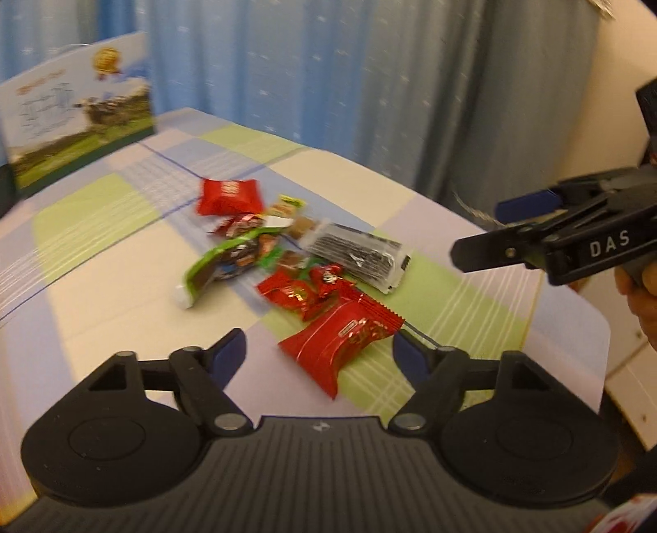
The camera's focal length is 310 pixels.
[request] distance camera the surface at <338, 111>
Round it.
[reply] 95 centimeters.
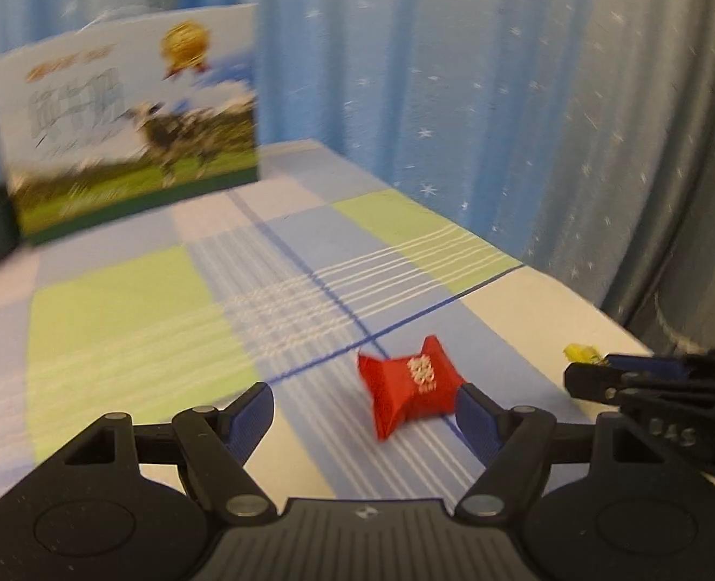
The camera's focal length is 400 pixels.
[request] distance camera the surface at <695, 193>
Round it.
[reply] 83 centimeters.
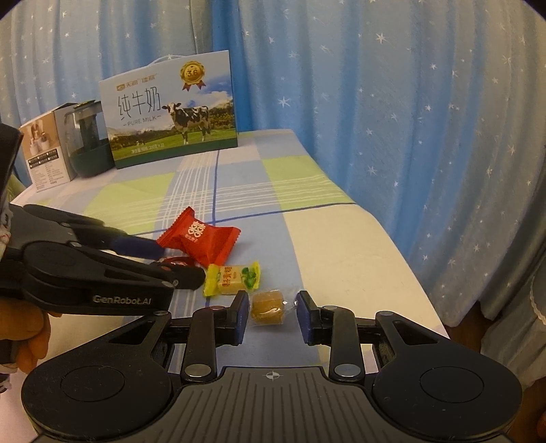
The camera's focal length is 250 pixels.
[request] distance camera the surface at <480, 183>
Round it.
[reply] 61 centimeters.
